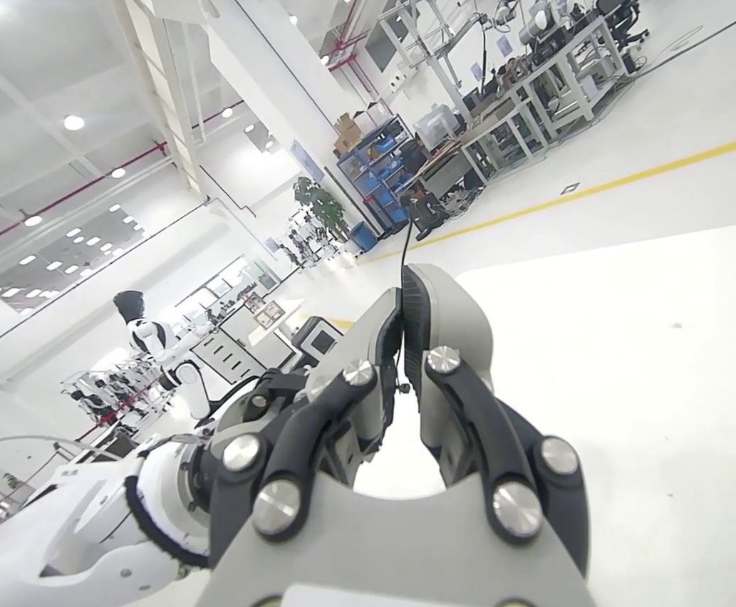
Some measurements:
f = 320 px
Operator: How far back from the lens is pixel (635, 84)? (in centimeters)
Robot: 302.4
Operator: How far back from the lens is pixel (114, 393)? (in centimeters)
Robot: 504.1
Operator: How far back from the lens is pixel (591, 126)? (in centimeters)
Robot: 303.0
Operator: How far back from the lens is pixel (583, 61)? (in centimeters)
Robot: 327.3
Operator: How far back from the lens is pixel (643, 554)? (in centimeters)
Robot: 22.5
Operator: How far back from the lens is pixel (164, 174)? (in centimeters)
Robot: 679.1
